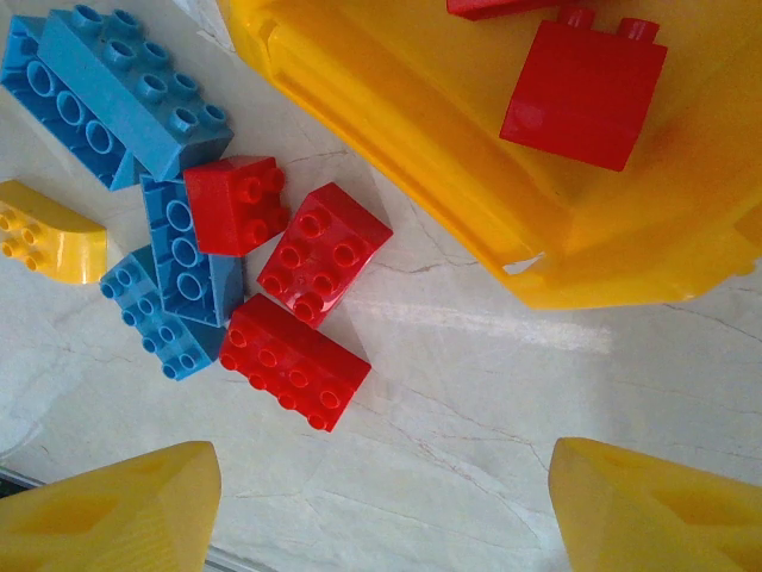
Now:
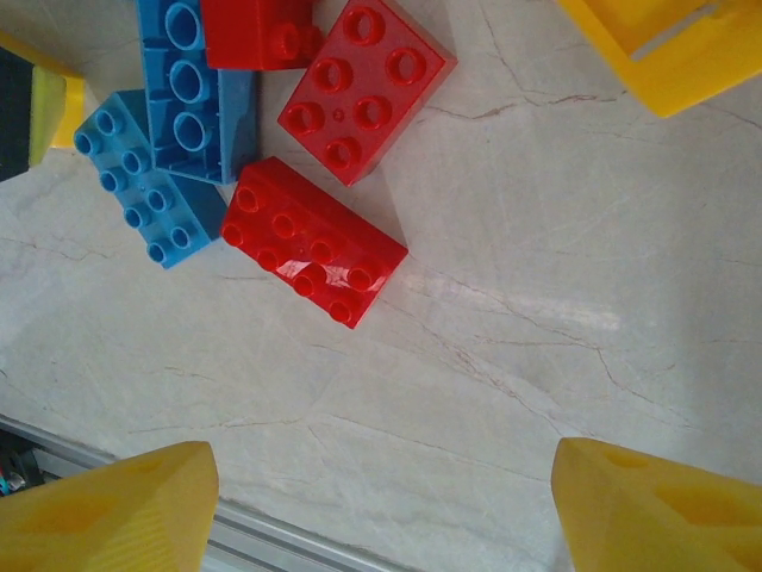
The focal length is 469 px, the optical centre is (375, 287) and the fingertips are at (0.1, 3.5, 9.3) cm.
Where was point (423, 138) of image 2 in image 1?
[373, 285]
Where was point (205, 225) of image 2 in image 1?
[206, 350]
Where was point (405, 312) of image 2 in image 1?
[374, 412]
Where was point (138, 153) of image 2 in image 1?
[151, 298]
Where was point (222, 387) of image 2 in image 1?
[231, 466]
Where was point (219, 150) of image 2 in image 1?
[213, 302]
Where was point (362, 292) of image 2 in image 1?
[332, 408]
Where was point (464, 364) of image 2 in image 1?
[426, 453]
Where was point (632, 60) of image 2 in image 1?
[506, 272]
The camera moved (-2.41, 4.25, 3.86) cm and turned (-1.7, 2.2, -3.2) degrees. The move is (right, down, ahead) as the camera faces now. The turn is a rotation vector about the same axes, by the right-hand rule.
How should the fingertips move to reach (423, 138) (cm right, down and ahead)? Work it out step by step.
In image 1: (373, 285)
Lens distortion: small
Corrected for the turn = (373, 285) rotated by (1.7, -2.2, 3.2) degrees = (355, 270)
Parallax in y = 270 - 138 = 132 px
Pixels from centre = 270 - 287 = -17 px
Depth = (focal length · move down - pixels from centre · move ahead) / parallax = (469 · 4.25 - (-17) · 3.86) / 132 = (1993.25 - (-65.62)) / 132 = 2058.87 / 132 = 15.6 cm
Right of the camera = (x - centre x) · depth / focal length = (423 - 375) · 15.6 / 469 = 1.6 cm
Down from the camera = (y - centre y) · depth / focal length = (138 - 287) · 15.6 / 469 = -5.0 cm
From the fingertips = (right, down, depth) - fingertips = (1.6, -5.0, 15.6) - (0.1, 3.5, 9.3) = (1.5, -8.5, 6.3) cm
Between the fingers? no
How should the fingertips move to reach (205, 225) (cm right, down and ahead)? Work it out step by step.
In image 1: (206, 350)
Lens distortion: small
Corrected for the turn = (206, 350) rotated by (1.7, -2.2, 3.2) degrees = (183, 327)
Parallax in y = 327 - 225 = 102 px
Pixels from centre = 327 - 287 = 40 px
Depth = (focal length · move down - pixels from centre · move ahead) / parallax = (469 · 4.25 - 40 · 3.86) / 102 = (1993.25 - 154.4) / 102 = 1838.85 / 102 = 18.0 cm
Right of the camera = (x - centre x) · depth / focal length = (205 - 375) · 18.0 / 469 = -6.5 cm
Down from the camera = (y - centre y) · depth / focal length = (225 - 287) · 18.0 / 469 = -2.4 cm
From the fingertips = (right, down, depth) - fingertips = (-6.5, -2.4, 18.0) - (0.1, 3.5, 9.3) = (-6.6, -5.9, 8.7) cm
Between the fingers? no
